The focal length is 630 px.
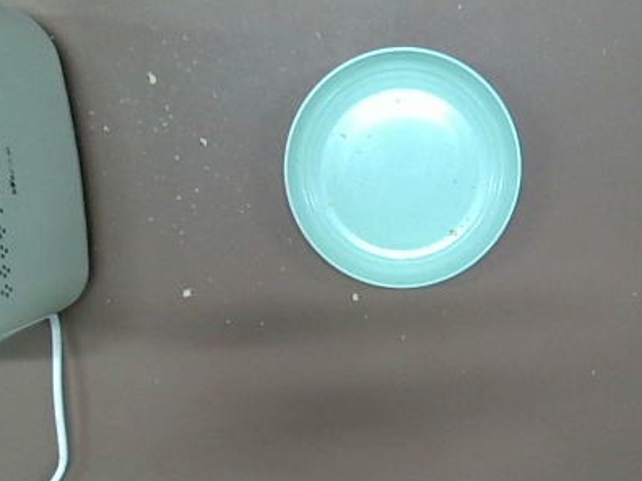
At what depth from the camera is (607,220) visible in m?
0.548

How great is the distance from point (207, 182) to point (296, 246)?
94 millimetres

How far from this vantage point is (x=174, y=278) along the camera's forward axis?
581 mm

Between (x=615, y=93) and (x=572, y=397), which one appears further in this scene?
(x=572, y=397)

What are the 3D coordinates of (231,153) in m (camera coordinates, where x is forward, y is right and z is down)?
(0.563, -0.075, -0.074)

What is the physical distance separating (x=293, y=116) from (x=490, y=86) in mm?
167

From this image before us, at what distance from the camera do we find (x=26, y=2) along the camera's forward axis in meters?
0.557

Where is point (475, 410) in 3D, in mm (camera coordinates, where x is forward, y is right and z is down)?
(580, 148, 162)

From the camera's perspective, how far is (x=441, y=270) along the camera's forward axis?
54.9 centimetres

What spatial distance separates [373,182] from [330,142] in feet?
0.163

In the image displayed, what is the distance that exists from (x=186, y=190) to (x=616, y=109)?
0.382 metres

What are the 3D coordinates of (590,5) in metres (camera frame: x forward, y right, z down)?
(0.525, 0.227, -0.197)

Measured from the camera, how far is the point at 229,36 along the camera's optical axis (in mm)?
550

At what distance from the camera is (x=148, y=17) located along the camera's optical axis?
552 mm

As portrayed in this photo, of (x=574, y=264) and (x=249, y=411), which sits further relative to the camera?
(x=249, y=411)

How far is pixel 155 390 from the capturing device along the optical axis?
0.598 m

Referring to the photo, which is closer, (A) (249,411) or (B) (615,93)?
(B) (615,93)

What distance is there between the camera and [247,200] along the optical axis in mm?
567

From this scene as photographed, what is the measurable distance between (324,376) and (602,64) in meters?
0.370

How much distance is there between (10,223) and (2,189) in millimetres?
23

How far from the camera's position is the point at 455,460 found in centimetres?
58.8
